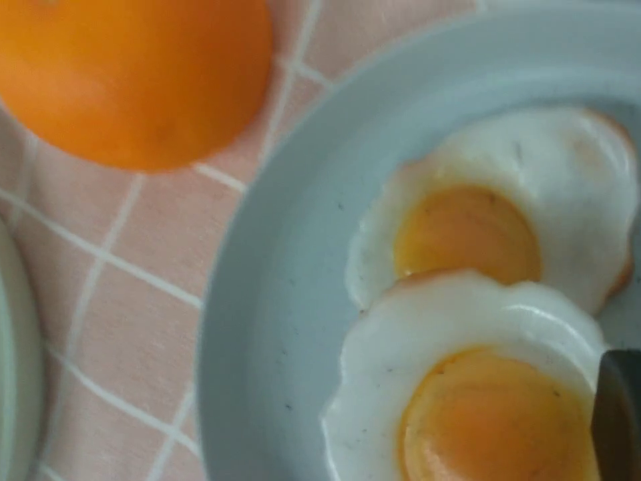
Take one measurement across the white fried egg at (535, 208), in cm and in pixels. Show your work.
Actual span: about 7.2 cm
Endpoints: (370, 206), (637, 210)
Span in pixels = sqrt((637 - 370)^2 + (210 - 206)^2) = 267 px
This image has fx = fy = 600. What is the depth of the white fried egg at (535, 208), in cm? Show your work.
Depth = focal length * actual span / span in pixels = 600 * 7.2 / 267 = 16.2 cm
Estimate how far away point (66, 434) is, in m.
0.212
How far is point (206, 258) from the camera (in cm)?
20.0
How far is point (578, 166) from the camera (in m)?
0.156
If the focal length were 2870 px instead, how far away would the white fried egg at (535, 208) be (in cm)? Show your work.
Depth = focal length * actual span / span in pixels = 2870 * 7.2 / 267 = 77.4 cm
